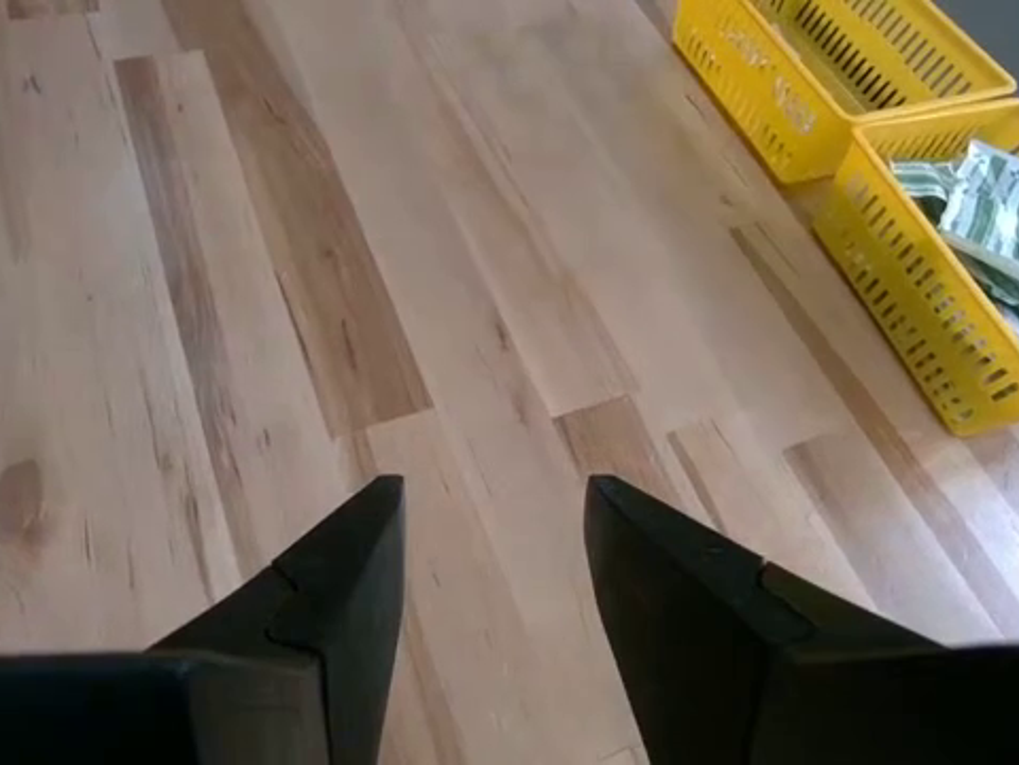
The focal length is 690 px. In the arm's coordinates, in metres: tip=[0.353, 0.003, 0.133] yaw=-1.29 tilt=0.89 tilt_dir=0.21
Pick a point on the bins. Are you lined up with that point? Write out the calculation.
Bins: pixel (790, 103)
Going straight down, the gripper lands at: (441, 653)
Gap right in the image: about 0.169 m
Gap up in the image: about 0.252 m
Image right, in the arm's axes = (cos(yaw), sin(yaw)) = (cos(-1.29), sin(-1.29)) = (0.277, -0.961)
Image up, in the arm's axes = (-sin(yaw), cos(yaw)) = (0.961, 0.277)
Move = gap right * image right + gap up * image up = 0.169 * (0.277, -0.961) + 0.252 * (0.961, 0.277) = (0.289, -0.093) m
New position = tip + move = (0.353, 0.003) + (0.289, -0.093) = (0.642, -0.090) m
Length of the move = sqrt(0.289^2 + (-0.093)^2) = 0.304 m
Lined up (within 0.02 m)? 0.304 >= 0.02, so no
